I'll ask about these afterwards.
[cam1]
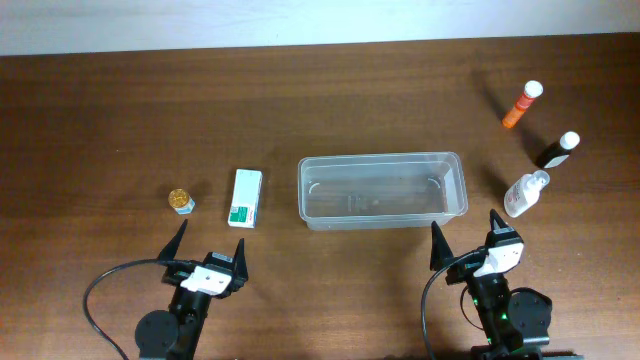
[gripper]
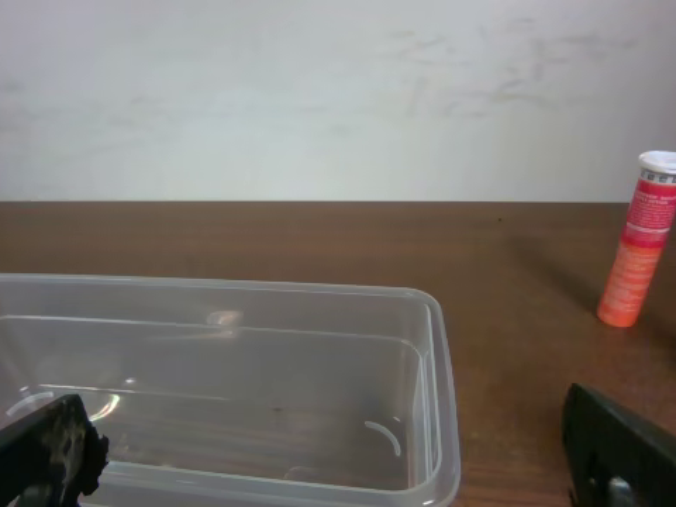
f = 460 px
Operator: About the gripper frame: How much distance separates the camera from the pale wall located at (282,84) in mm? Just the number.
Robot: 566
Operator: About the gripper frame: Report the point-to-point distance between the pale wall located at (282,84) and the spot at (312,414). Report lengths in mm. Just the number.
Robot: 411
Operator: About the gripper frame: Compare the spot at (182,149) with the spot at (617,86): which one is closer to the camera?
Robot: spot at (617,86)
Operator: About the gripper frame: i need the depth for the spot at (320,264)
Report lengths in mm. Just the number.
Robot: 489
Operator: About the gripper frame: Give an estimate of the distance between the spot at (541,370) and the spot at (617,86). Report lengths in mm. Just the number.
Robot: 366
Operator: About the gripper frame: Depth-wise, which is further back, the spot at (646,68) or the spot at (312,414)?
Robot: spot at (646,68)
